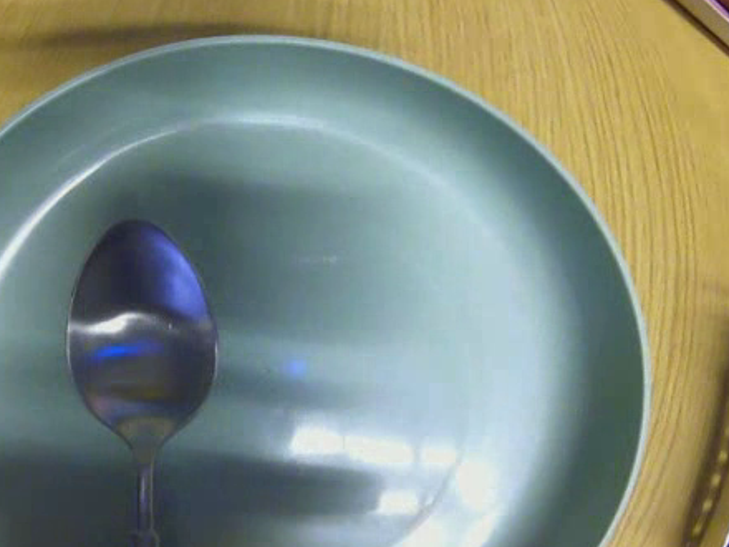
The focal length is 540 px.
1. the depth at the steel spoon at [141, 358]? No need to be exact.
Its depth is about 120 mm.
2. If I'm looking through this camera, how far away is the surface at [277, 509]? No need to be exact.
I'd estimate 131 mm.
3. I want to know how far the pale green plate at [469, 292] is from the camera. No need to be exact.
About 156 mm from the camera.
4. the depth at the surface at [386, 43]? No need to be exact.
About 182 mm.
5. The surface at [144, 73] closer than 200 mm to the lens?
Yes.
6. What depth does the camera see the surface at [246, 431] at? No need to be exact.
I'd estimate 134 mm.
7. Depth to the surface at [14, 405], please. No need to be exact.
Estimated at 118 mm.
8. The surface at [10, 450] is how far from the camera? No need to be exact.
Somewhere near 114 mm.
